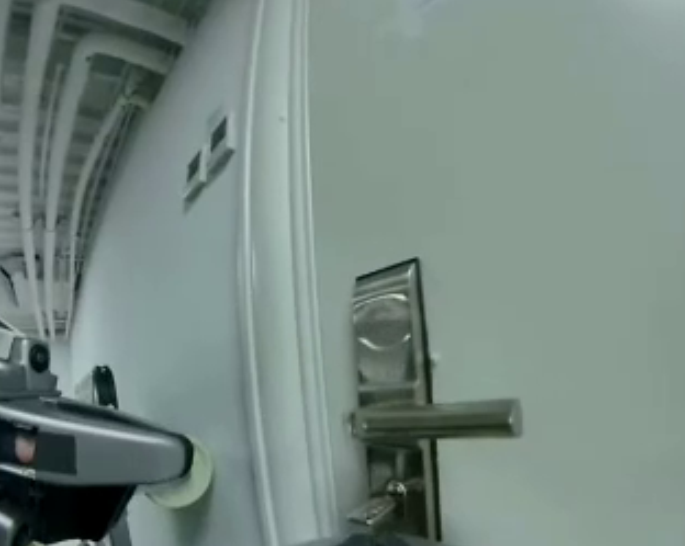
Measure the key at [376, 507] to the surface at [385, 294], straight line.
Answer: approximately 19.4 centimeters
From this vantage point, how far off is the surface at [462, 422]?
Answer: approximately 16.1 centimeters
Determine whether the key at [376, 507] is positioned farther from the camera than the surface at [301, 457].
Answer: no
In this picture, how far from the camera is the surface at [172, 452]?
Answer: approximately 14.6 centimeters
Identify the one closer to the camera: the surface at [448, 288] or the surface at [187, 226].
Answer: the surface at [448, 288]
What's the camera's distance to the surface at [385, 294]?
Answer: approximately 29.0 centimeters
